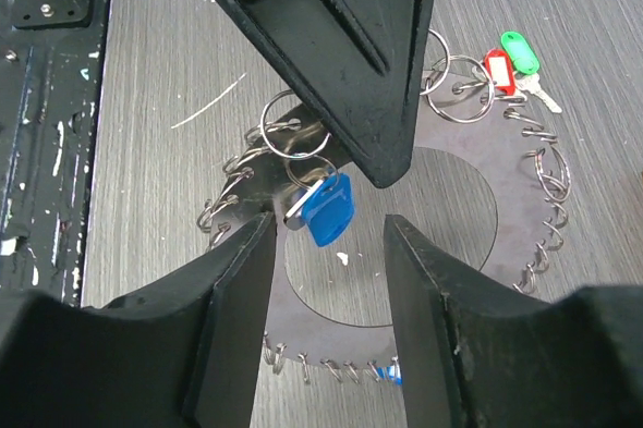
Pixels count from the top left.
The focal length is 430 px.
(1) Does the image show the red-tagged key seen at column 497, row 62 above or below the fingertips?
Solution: above
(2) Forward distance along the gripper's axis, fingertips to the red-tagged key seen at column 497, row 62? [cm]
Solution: 23.3
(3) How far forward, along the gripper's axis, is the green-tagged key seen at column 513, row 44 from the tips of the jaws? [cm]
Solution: 25.4
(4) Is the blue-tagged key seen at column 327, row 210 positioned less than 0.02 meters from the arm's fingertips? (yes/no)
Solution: yes
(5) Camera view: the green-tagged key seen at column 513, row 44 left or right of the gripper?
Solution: right
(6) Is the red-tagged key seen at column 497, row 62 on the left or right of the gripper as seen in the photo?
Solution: right
